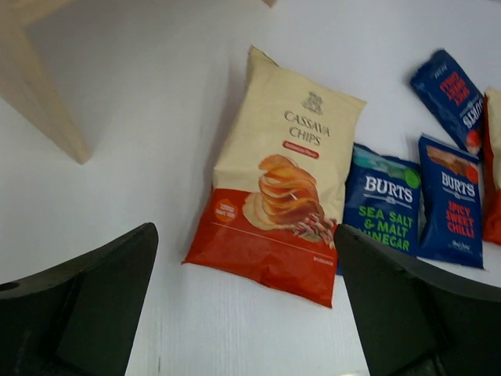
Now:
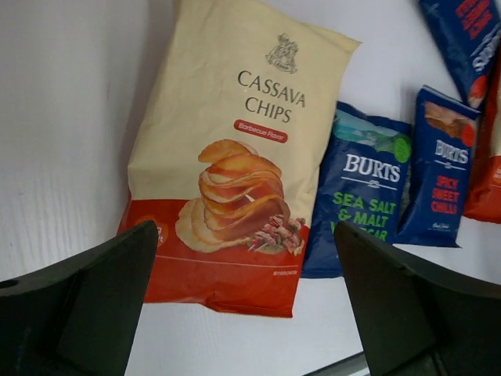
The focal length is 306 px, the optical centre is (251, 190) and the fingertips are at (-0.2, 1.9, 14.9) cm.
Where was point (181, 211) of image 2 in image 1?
[246, 199]
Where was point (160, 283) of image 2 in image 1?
[230, 249]
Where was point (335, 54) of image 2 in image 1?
[349, 108]
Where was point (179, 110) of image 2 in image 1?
[248, 133]
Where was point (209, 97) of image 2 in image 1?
[266, 126]
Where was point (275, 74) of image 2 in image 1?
[308, 114]
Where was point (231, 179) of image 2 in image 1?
[280, 182]
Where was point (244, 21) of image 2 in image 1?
[288, 84]
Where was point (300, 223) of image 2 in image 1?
[333, 222]
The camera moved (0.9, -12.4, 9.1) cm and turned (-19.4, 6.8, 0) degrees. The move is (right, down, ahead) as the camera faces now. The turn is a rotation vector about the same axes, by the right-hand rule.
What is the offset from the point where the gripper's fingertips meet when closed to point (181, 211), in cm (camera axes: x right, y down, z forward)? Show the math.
Same point in image 1: (246, 199)
Lens distortion: small
Without the rotation = (246, 199) rotated by (19.4, -6.8, 0) degrees = (208, 92)
Disparity in y = 92 - 211 = -119 px
Pixels from centre = 92 - 190 = -98 px
Depth = (focal length * move down - pixels from centre * move ahead) / disparity = (306 * (-12.4) - (-98) * 9.1) / (-119) = (-3794.4 - (-891.8)) / (-119) = -2902.6 / (-119) = 24.4 cm
Right of the camera = (x - centre x) * depth / focal length = (181 - 251) * 24.4 / 306 = -5.6 cm
Down from the camera = (y - centre y) * depth / focal length = (211 - 190) * 24.4 / 306 = 1.7 cm
From the fingertips = (right, down, depth) - fingertips = (-5.6, 1.7, 24.4) - (-0.2, 1.9, 14.9) = (-5.4, -0.2, 9.5) cm
Between the fingers? no
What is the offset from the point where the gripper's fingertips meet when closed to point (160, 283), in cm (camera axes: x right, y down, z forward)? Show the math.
Same point in image 1: (230, 249)
Lens distortion: small
Without the rotation = (230, 249) rotated by (19.4, -6.8, 0) degrees = (193, 144)
Disparity in y = 144 - 283 = -139 px
Pixels from centre = 144 - 190 = -46 px
Depth = (focal length * move down - pixels from centre * move ahead) / disparity = (306 * (-12.4) - (-46) * 9.1) / (-139) = (-3794.4 - (-418.6)) / (-139) = -3375.8 / (-139) = 24.3 cm
Right of the camera = (x - centre x) * depth / focal length = (160 - 251) * 24.3 / 306 = -7.2 cm
Down from the camera = (y - centre y) * depth / focal length = (283 - 190) * 24.3 / 306 = 7.4 cm
From the fingertips = (right, down, depth) - fingertips = (-7.2, 7.4, 24.3) - (-0.2, 1.9, 14.9) = (-7.0, 5.5, 9.4) cm
Between the fingers? no
